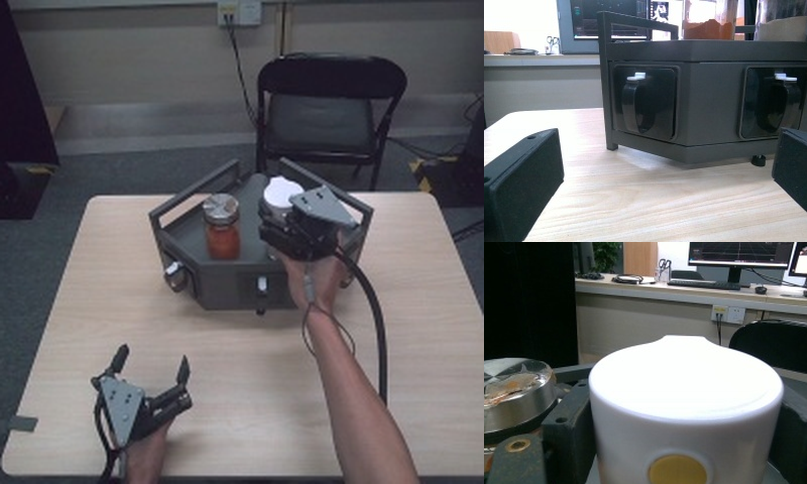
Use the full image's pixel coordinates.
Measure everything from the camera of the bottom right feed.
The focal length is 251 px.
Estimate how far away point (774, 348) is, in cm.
80.6
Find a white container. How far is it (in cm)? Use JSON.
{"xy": [685, 414], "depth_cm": 5.9}
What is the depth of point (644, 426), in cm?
6.1
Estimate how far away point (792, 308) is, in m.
1.245
